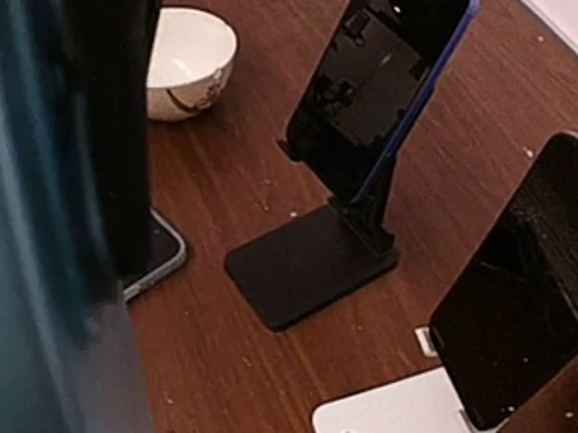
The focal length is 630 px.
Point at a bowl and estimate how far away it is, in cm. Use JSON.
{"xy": [194, 52], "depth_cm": 54.5}
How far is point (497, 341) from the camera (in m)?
0.276
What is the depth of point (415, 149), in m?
0.516
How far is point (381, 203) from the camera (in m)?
0.420
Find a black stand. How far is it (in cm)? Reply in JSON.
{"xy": [326, 253], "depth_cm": 44.8}
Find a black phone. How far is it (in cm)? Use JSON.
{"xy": [407, 15], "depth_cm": 29.7}
